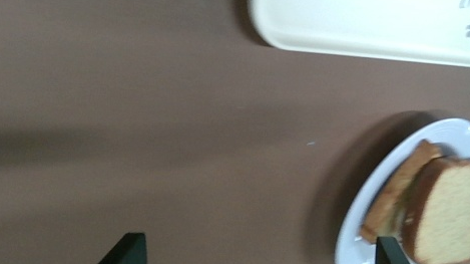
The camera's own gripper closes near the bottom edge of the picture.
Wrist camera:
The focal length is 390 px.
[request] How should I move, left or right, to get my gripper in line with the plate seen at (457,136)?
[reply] right
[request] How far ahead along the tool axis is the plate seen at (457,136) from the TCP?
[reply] 24.5 cm
